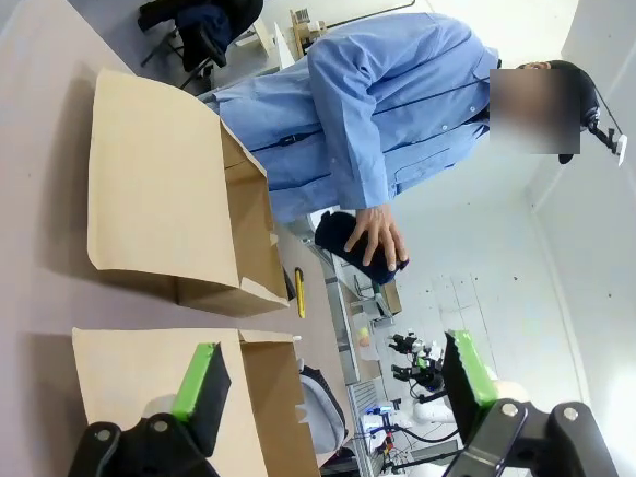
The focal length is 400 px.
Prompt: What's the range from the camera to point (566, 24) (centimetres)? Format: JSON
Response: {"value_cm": 256.2}

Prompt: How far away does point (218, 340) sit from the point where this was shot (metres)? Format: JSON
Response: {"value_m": 0.372}

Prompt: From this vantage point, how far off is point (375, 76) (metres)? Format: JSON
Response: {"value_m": 0.728}

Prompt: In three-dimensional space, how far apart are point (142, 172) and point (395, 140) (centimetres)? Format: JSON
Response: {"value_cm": 61.3}

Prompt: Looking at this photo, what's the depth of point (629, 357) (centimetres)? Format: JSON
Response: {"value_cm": 255.2}

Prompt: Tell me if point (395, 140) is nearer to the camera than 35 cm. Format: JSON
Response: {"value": false}

